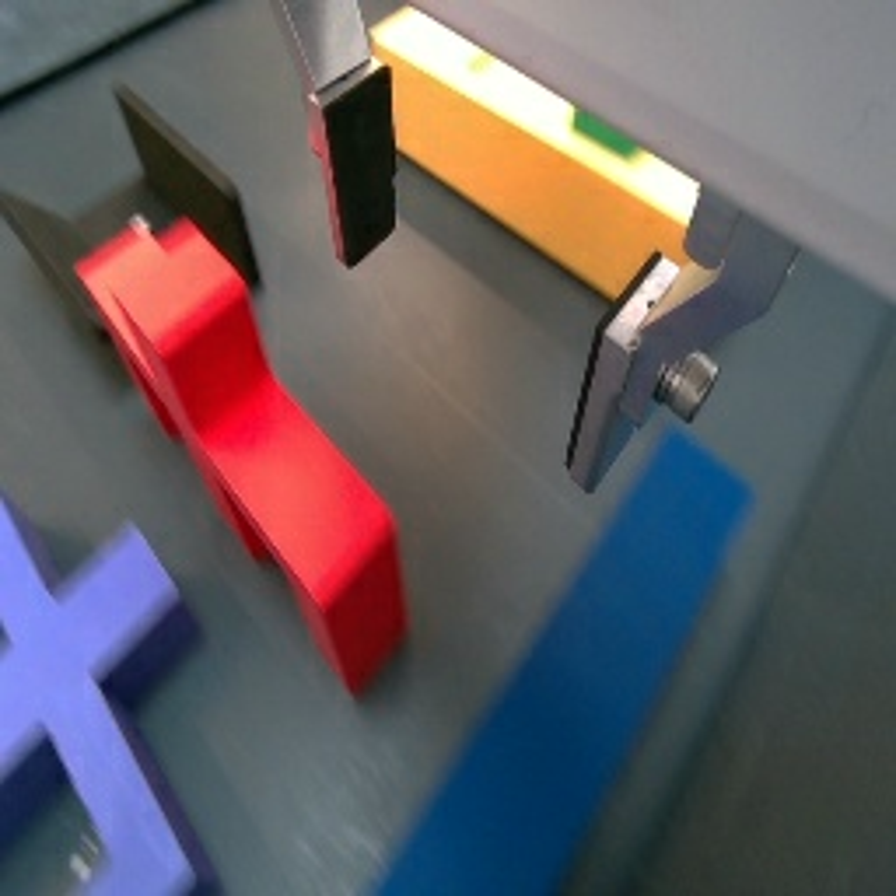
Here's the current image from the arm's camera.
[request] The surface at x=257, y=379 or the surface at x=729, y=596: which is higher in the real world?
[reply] The surface at x=257, y=379.
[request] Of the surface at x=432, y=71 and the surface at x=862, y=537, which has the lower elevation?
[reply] The surface at x=862, y=537.
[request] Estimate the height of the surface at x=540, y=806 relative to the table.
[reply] 0.036 m.
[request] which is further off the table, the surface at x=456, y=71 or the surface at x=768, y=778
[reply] The surface at x=456, y=71.
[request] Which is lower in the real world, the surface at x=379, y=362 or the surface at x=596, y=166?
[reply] The surface at x=379, y=362.
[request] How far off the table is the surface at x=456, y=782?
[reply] 0.037 m.
